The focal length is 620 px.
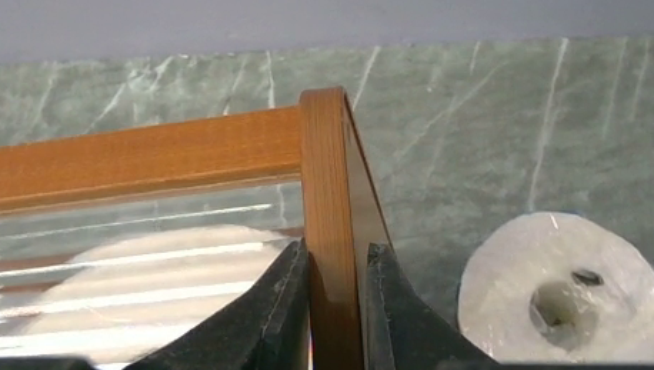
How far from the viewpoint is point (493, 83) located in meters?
0.478

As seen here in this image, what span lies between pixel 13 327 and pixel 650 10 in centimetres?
45.2

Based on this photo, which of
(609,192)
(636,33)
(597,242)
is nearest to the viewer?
(597,242)

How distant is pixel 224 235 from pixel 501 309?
0.624ft

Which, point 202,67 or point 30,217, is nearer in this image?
point 30,217

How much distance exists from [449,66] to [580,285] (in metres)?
0.230

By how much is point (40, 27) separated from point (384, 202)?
31.3 centimetres

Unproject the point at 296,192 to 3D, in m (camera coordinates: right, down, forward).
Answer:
(-0.008, 0.002, 0.170)

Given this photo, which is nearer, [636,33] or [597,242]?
[597,242]

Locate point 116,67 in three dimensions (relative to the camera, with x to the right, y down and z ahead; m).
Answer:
(-0.181, -0.101, 0.543)

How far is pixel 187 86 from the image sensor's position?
1.720 feet

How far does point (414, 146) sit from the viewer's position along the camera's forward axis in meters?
0.472

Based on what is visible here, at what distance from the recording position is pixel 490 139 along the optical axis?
0.463 meters

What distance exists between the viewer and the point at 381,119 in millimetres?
484

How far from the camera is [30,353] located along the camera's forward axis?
19.5cm

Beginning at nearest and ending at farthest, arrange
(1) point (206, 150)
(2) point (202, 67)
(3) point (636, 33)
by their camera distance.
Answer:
(1) point (206, 150) < (3) point (636, 33) < (2) point (202, 67)

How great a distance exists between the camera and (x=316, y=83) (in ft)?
1.654

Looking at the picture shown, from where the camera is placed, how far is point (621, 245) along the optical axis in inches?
12.60

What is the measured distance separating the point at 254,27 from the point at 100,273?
0.337 m

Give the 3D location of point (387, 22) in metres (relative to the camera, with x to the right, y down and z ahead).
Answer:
(0.048, -0.127, 0.479)

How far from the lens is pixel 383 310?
97 millimetres

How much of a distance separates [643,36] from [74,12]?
1.458 ft

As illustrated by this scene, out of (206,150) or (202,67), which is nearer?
(206,150)
